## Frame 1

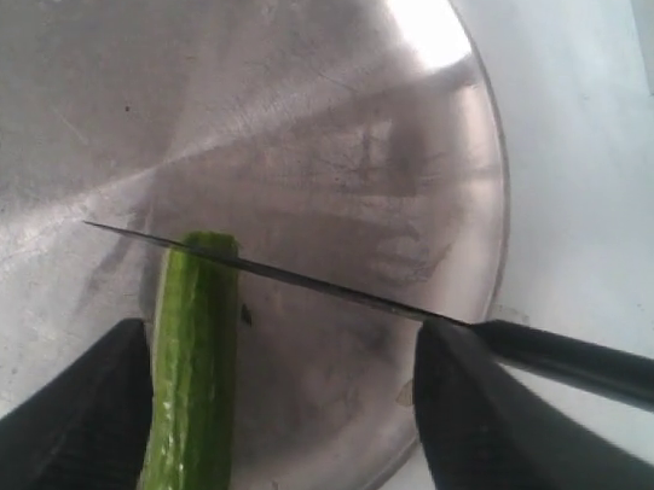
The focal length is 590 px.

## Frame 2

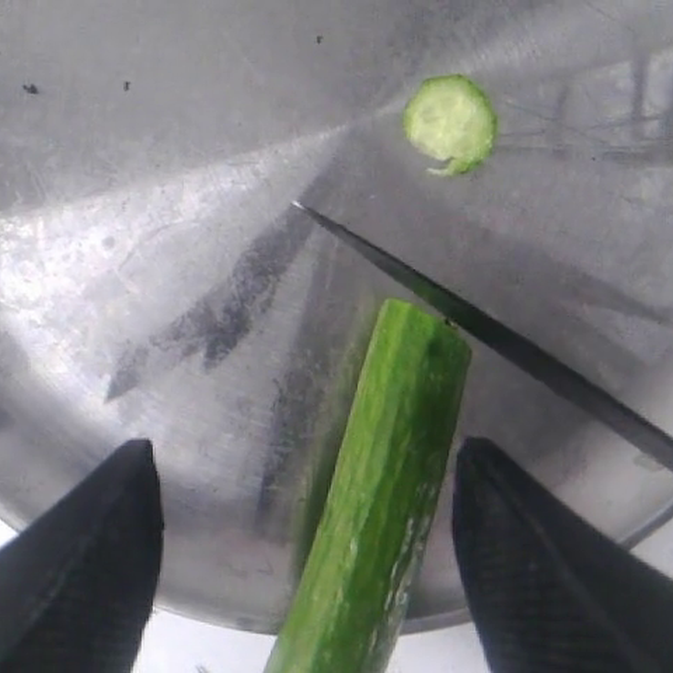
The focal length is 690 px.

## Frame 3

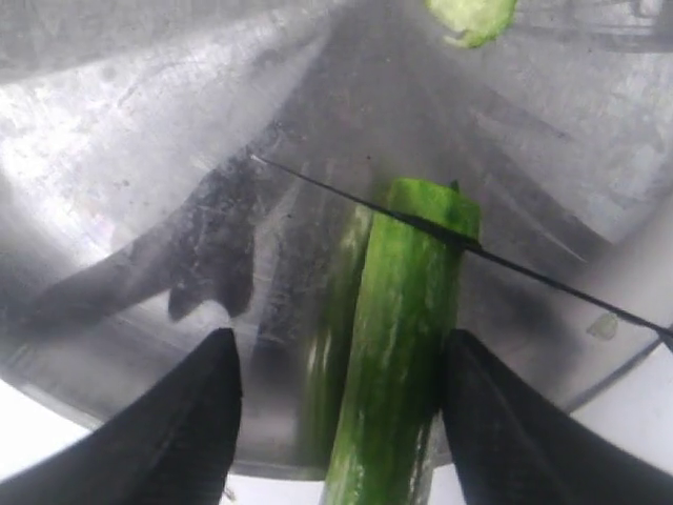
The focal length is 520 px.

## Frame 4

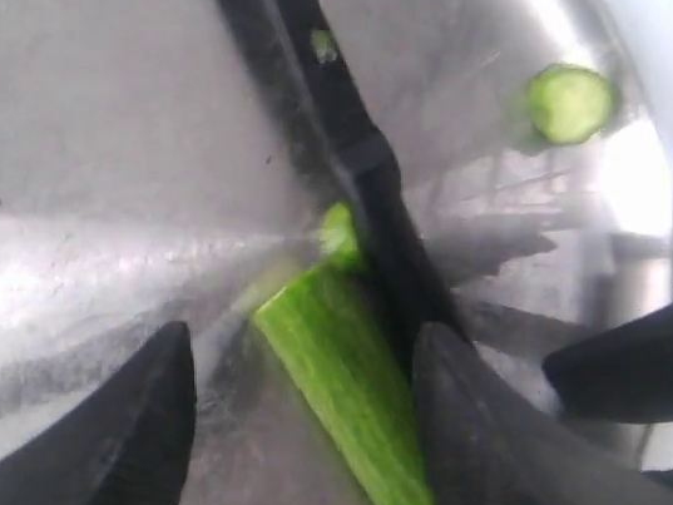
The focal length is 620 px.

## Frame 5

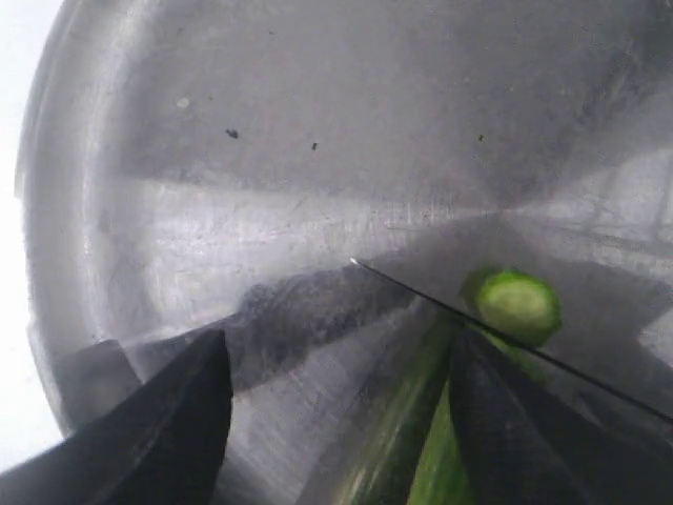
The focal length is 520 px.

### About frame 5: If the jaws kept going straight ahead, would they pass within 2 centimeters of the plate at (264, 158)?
nope

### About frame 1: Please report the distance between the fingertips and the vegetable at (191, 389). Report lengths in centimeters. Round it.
about 6 centimeters

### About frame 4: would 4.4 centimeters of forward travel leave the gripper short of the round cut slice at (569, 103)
yep

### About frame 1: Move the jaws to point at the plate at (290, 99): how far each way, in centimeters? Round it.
0 centimeters to the right and 3 centimeters up

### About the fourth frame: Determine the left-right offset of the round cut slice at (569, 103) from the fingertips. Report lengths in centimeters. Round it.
9 centimeters to the right

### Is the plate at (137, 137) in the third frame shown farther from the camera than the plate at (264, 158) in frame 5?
nope

